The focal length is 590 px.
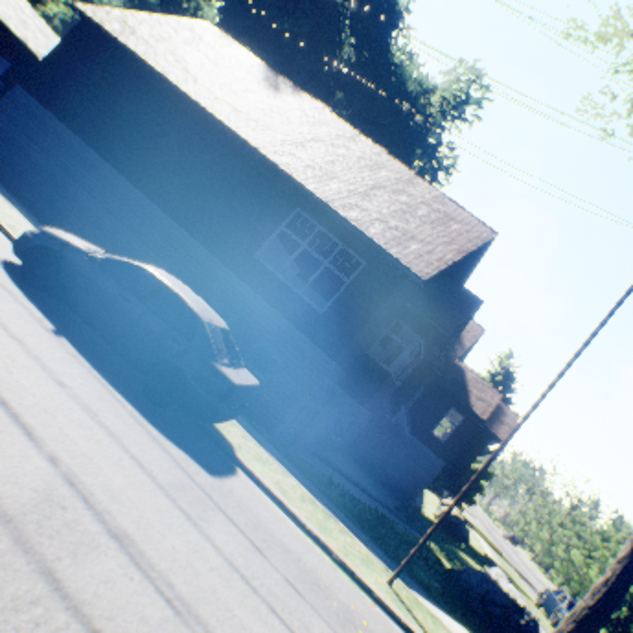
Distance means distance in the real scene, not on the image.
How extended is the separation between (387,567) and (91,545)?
8179 mm

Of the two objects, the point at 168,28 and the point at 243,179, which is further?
the point at 168,28

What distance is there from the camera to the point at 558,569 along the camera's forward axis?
248 ft

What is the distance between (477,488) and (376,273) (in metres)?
41.4

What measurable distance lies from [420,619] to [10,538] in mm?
8001

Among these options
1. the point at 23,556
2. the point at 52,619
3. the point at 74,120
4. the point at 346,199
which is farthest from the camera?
the point at 74,120

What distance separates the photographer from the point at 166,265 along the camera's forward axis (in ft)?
61.6

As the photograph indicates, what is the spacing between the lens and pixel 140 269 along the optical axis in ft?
33.8

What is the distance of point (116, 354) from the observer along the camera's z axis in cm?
1076

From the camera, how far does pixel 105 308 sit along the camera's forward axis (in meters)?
10.0

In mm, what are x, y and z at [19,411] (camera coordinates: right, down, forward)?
(-2894, 923, 5977)

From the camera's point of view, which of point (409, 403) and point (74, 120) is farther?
point (409, 403)

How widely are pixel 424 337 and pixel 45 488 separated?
1614 cm

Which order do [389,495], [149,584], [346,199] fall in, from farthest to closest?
[389,495] → [346,199] → [149,584]

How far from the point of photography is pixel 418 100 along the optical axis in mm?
42727

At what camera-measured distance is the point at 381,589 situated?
32.6 ft

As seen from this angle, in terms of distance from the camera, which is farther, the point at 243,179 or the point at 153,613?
the point at 243,179

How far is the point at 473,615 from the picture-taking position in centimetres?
1478

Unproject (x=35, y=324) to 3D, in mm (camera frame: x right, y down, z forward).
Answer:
(-3994, 109, 8699)

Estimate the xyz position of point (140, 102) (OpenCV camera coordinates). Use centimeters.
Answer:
(-592, -731, 2028)

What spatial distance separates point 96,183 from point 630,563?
61.3 ft

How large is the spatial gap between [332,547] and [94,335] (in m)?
5.52

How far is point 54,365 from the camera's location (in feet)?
25.7
